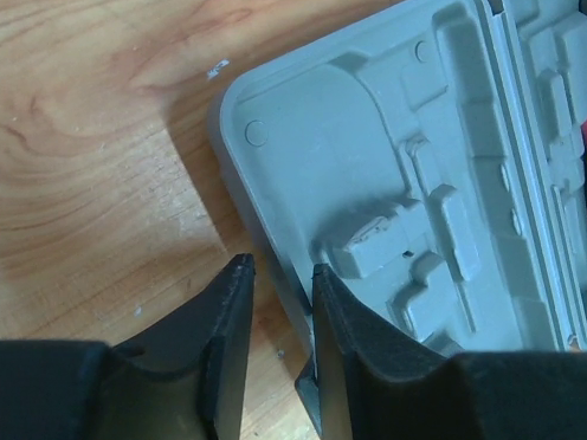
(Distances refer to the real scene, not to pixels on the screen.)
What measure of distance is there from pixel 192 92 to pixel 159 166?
2.5 cm

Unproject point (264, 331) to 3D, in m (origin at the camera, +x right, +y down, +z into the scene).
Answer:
(-0.010, 0.040, 0.165)

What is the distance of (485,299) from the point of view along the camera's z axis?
0.22m

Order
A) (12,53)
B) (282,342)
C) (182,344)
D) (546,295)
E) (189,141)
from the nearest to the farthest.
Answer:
(182,344) < (12,53) < (189,141) < (282,342) < (546,295)

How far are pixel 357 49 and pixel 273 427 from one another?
0.451 ft

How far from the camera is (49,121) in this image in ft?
0.40

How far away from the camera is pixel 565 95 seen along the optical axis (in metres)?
0.21

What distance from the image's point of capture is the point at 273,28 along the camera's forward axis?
153 millimetres

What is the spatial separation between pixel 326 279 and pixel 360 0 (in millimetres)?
110

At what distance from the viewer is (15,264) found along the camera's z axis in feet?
0.40

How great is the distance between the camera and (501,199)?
7.82 inches

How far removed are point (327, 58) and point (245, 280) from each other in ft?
0.24

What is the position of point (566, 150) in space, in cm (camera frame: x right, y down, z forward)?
(13.4, -3.4, 22.7)

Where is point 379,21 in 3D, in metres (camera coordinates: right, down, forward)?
(0.027, -0.063, 0.146)

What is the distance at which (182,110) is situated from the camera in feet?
0.46

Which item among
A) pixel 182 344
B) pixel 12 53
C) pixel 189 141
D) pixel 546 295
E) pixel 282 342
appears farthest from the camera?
pixel 546 295

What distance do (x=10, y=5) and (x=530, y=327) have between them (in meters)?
0.24

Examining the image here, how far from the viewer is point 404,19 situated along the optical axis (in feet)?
0.51

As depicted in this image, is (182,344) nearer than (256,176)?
Yes

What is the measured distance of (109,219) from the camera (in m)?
0.13

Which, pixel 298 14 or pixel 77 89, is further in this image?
pixel 298 14

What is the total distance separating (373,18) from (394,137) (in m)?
0.05

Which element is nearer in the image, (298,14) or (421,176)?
(298,14)
